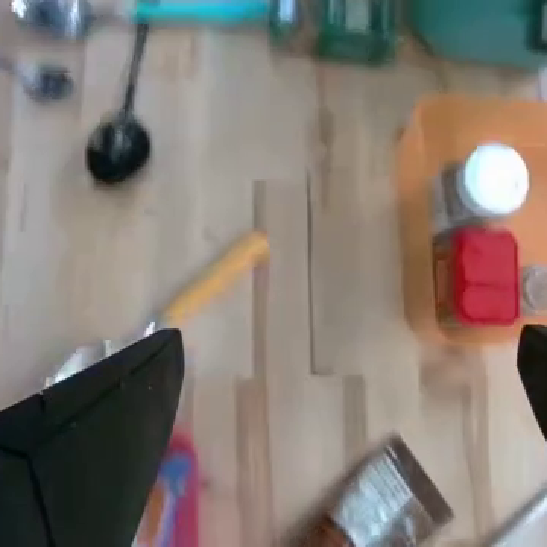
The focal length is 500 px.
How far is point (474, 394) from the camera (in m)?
0.404
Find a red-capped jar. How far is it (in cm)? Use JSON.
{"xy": [486, 283], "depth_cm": 32.8}
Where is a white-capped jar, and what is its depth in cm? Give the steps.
Pixel: (494, 178)
Edges: (435, 195), (527, 171)
Span in the image = sqrt((527 - 435)**2 + (195 - 171)**2) = 95 px
Actual span ~ 6.3 cm
Depth = focal length * actual span / span in the image = 500 * 6.3 / 95 = 33.2 cm
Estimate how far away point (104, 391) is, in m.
0.074
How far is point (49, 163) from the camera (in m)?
0.363
